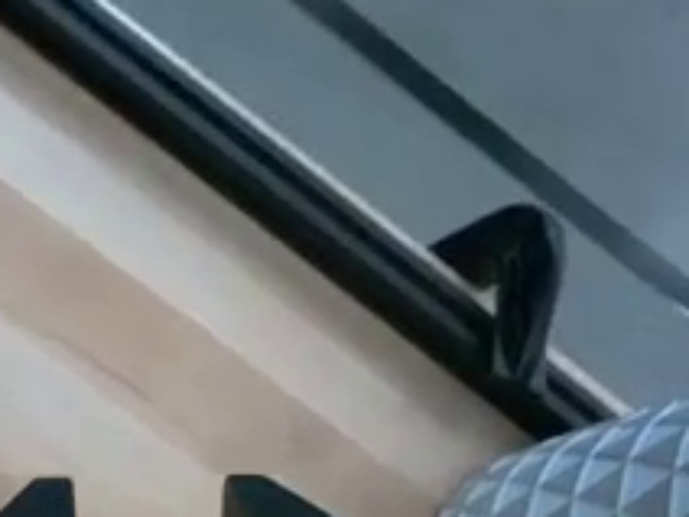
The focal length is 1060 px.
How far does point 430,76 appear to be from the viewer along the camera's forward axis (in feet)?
6.258

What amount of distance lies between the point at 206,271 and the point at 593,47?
1918 mm

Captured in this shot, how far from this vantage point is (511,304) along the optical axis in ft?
1.409

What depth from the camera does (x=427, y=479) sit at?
41.0cm

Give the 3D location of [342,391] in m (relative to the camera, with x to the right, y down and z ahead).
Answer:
(-0.002, 0.049, 0.402)

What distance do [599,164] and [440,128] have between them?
0.350 meters

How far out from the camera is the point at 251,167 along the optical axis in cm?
39.6

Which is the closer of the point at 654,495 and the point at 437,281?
the point at 654,495

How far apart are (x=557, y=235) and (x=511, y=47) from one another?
5.507ft

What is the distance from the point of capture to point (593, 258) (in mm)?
1948

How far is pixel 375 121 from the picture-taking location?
5.860 ft

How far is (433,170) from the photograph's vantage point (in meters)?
1.818

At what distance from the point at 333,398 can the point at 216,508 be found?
0.068 m

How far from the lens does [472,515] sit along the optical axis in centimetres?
38.1

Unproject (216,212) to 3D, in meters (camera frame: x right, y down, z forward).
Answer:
(-0.048, -0.017, 0.399)

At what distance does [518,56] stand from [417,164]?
38.0 cm

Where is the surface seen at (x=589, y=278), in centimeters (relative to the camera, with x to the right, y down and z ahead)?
(39.2, 3.8, 192.7)

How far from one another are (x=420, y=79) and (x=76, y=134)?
5.075 ft

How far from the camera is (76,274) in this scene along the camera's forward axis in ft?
1.161

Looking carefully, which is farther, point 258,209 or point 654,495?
point 258,209

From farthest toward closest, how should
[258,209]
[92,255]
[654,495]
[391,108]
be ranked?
[391,108] > [258,209] > [92,255] > [654,495]

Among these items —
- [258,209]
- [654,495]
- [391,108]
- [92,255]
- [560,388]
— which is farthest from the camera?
[391,108]
